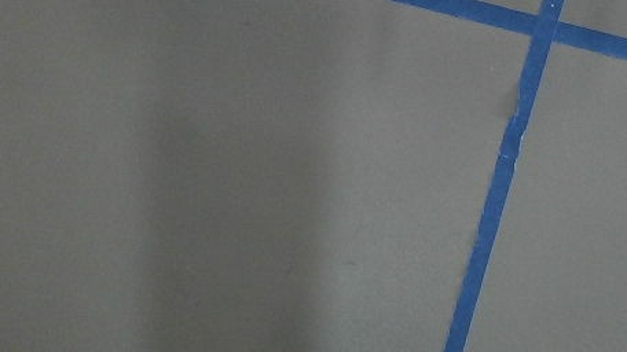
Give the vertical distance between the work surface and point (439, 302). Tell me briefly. It's 0.0 in up.
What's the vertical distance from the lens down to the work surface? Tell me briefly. The camera is at 12.3 in.
